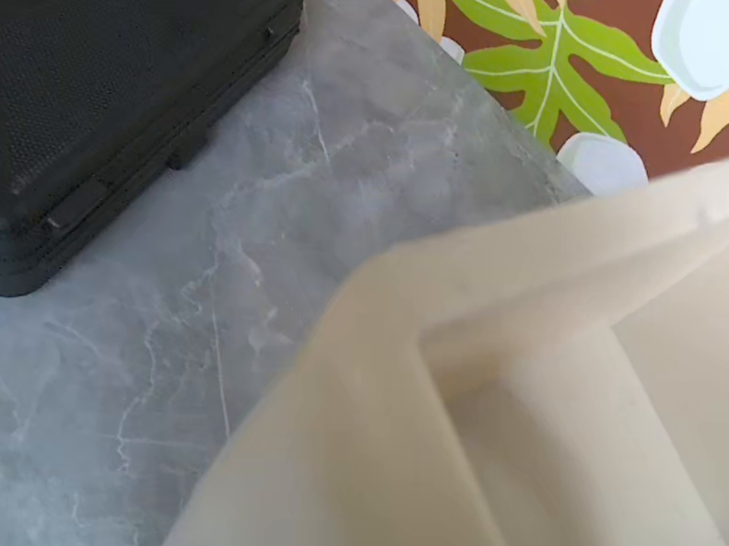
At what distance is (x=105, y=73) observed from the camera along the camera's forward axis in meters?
0.32

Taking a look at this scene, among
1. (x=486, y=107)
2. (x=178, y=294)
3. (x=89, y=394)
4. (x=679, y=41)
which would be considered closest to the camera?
(x=89, y=394)

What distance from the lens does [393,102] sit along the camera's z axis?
0.47 m

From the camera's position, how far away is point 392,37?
0.50 meters

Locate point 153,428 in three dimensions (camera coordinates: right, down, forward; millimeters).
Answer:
(-96, 71, 320)

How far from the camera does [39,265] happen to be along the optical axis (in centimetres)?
30.7

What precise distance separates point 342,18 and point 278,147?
0.424 ft

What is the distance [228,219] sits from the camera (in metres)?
0.38

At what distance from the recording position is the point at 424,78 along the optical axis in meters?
0.49

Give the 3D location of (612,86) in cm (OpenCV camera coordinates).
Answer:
(19.6, -13.8, 47.1)

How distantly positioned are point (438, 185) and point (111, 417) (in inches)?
9.78

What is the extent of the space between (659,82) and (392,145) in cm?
20.7

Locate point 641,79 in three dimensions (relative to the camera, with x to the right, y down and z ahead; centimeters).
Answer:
(21.3, -13.9, 45.4)

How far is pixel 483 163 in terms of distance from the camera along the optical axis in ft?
1.56

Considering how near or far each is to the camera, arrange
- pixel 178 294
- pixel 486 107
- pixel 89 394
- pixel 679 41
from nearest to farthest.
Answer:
1. pixel 89 394
2. pixel 178 294
3. pixel 679 41
4. pixel 486 107

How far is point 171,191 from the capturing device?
14.91 inches

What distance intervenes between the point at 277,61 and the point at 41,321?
20.3 centimetres

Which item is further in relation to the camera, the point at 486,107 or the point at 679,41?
the point at 486,107

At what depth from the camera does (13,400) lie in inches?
12.13

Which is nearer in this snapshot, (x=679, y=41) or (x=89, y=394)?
(x=89, y=394)

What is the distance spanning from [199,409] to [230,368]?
25mm

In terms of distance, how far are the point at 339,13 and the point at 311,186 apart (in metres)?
0.15
